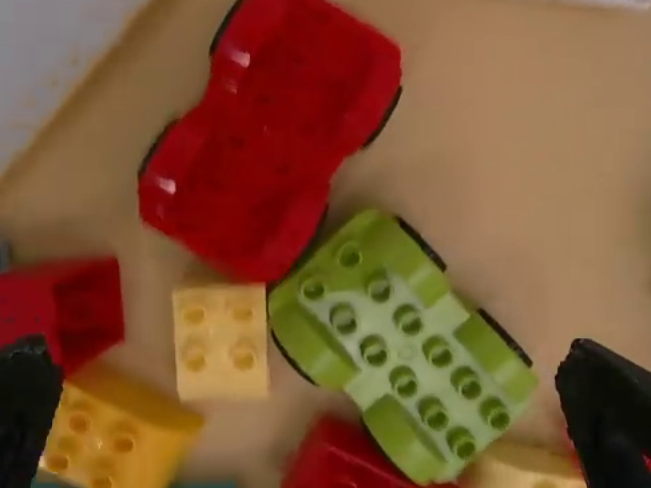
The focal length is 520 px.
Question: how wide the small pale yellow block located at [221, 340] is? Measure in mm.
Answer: 33mm

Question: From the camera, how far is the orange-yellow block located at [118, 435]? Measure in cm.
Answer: 18.4cm

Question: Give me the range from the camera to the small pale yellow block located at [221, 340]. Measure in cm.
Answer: 18.5cm

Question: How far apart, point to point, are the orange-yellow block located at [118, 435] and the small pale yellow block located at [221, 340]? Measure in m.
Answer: 0.050m

